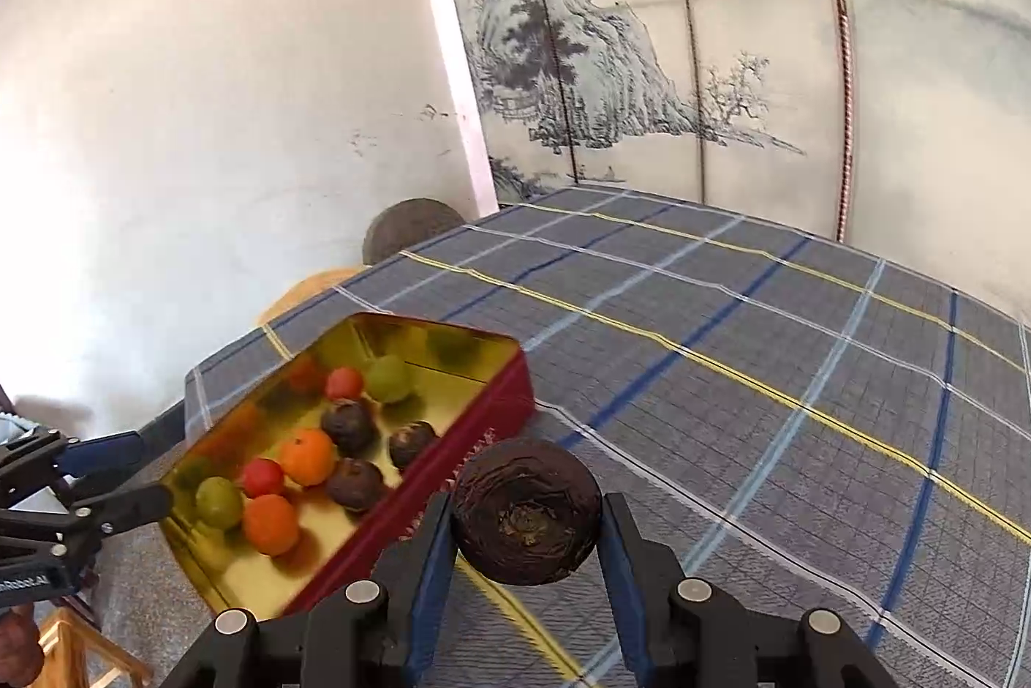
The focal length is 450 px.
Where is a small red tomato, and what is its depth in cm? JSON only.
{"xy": [262, 476], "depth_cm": 25.8}
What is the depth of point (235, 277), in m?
1.378
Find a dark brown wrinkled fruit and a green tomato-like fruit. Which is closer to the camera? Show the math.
Dark brown wrinkled fruit: at (526, 502), depth ≈ 10.9 cm
Green tomato-like fruit: at (388, 377), depth ≈ 31.5 cm
Compare the depths: 10.9 < 31.5
Answer: dark brown wrinkled fruit
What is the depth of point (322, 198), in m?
1.461
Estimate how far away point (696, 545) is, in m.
0.205
